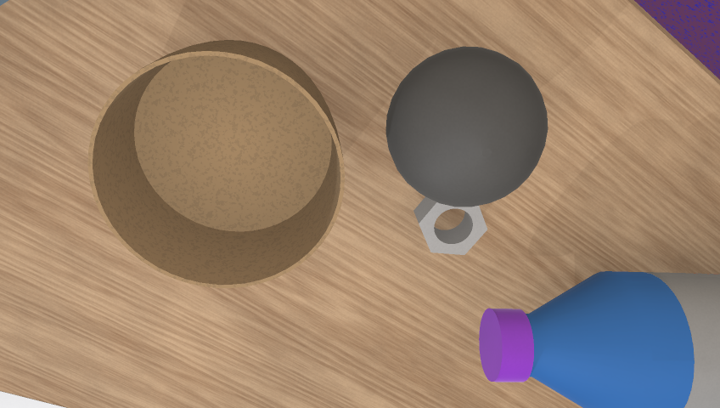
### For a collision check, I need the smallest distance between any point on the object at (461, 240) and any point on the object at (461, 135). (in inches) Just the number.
0.3

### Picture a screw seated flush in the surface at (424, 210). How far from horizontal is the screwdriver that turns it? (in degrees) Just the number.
1

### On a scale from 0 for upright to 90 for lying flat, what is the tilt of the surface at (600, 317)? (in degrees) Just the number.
23

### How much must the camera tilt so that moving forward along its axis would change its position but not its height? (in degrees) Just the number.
66

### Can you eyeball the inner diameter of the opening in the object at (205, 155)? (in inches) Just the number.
3.1

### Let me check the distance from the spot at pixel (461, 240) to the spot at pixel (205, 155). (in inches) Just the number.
4.3

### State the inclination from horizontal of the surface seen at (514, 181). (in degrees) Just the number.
40

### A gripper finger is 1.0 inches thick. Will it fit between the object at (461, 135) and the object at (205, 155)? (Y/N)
N

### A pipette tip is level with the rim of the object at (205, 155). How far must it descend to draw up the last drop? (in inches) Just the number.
1.6

